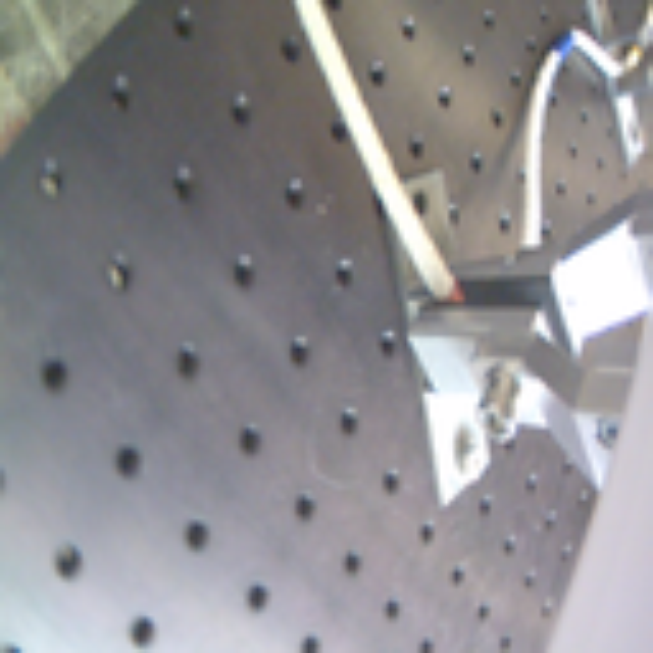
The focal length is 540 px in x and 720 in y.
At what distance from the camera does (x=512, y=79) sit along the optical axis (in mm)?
236

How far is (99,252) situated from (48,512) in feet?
0.162

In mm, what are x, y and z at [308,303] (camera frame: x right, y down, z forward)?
(-4, -5, 160)

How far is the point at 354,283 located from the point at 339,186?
0.024 meters

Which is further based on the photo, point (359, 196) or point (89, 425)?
point (359, 196)

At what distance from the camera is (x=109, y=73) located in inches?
4.94

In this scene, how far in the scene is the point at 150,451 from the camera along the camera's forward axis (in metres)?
0.131

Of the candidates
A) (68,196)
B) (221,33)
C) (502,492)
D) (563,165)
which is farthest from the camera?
(563,165)

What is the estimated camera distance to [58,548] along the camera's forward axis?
11.6 centimetres

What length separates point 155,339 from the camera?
13.2 cm

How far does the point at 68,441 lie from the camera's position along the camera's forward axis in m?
0.119

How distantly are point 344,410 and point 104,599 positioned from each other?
84 millimetres

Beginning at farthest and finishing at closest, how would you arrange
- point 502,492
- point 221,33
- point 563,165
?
point 563,165 > point 502,492 > point 221,33

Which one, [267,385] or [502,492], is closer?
[267,385]

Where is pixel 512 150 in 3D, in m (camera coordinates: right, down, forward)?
(0.086, -0.059, 0.226)

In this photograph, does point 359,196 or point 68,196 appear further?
point 359,196

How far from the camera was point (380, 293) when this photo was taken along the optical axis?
0.580 feet

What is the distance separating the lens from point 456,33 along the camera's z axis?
0.206 meters

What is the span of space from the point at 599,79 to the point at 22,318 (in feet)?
1.049

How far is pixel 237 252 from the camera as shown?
14.7cm

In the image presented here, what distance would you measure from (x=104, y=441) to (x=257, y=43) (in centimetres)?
9.6

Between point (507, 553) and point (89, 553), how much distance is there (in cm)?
17.5

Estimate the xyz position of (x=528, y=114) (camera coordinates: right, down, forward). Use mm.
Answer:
(98, -75, 235)
